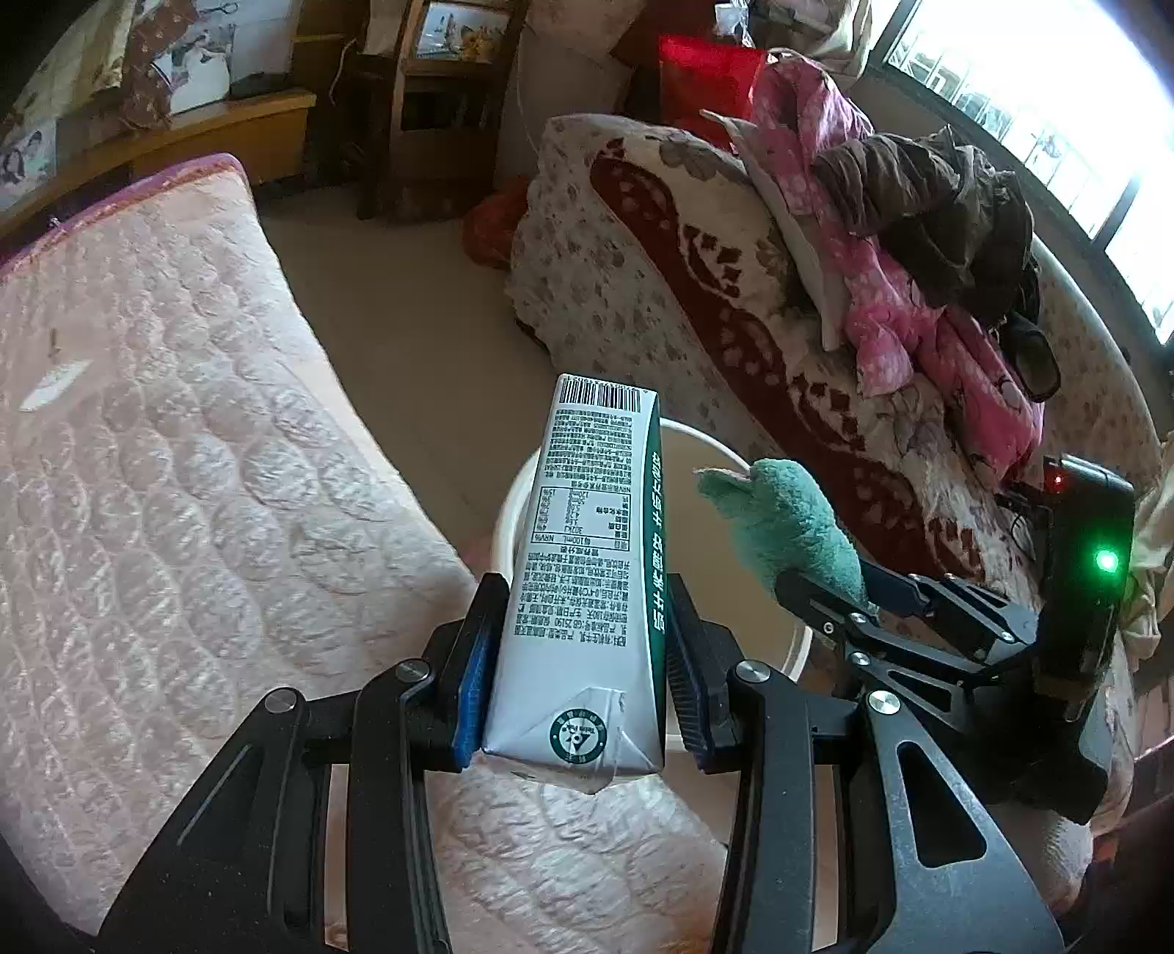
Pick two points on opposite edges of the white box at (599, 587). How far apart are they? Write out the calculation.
Physical size ≈ 3.4 cm
Edges: (515, 572), (665, 599)
Size in pixels = √((665 − 515)² + (599 − 572)²) = 152 px
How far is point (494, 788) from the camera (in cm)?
12.8
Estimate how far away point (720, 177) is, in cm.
50.7
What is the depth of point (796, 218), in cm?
47.0
